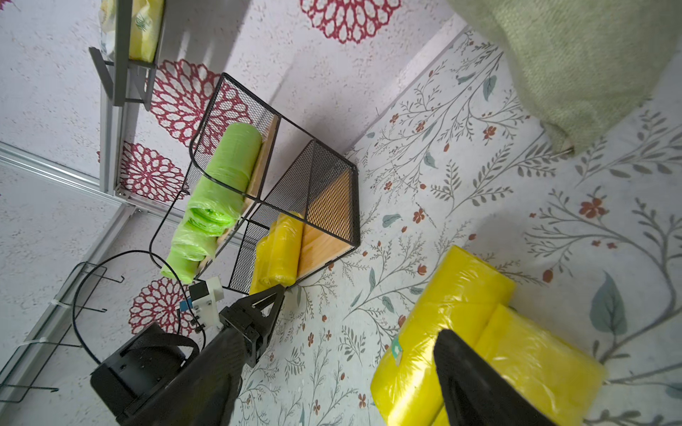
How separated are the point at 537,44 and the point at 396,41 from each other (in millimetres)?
318

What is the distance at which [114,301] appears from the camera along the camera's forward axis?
1.951 feet

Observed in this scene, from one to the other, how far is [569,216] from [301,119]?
470 millimetres

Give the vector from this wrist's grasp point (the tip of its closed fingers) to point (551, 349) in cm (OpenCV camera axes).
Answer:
(10.8, 1.6, 2.6)

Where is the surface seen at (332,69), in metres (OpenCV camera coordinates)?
(-0.011, -0.244, 0.447)

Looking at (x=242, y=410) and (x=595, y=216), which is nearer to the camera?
(x=595, y=216)

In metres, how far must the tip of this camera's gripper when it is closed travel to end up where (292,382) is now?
0.339

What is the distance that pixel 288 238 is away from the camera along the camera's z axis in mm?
460

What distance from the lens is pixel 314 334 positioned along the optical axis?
36.3 cm

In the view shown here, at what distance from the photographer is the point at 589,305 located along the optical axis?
0.148 metres

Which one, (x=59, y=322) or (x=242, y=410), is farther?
(x=59, y=322)

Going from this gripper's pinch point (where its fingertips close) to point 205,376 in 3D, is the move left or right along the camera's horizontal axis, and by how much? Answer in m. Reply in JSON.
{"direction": "left", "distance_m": 0.040}

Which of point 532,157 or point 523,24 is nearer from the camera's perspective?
point 523,24

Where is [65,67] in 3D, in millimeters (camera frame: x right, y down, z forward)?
(-510, -246, 444)

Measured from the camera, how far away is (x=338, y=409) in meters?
0.273

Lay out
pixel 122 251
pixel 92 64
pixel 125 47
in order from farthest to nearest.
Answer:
1. pixel 122 251
2. pixel 92 64
3. pixel 125 47

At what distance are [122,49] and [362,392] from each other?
1.575 feet

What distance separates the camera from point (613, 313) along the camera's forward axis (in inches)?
5.46

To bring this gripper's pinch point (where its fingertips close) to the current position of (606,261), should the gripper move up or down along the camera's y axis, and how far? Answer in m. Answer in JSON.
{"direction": "up", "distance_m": 0.020}

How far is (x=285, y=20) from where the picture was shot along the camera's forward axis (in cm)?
39.2

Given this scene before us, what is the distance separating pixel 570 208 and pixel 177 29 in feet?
1.880

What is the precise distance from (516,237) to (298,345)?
340mm

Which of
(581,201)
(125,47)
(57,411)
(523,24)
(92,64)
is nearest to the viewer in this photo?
(523,24)

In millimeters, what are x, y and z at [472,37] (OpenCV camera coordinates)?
(187, -222, 332)

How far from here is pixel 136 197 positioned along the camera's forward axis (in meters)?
0.705

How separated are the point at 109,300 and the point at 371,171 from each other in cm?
70.4

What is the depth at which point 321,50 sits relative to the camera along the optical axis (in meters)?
0.424
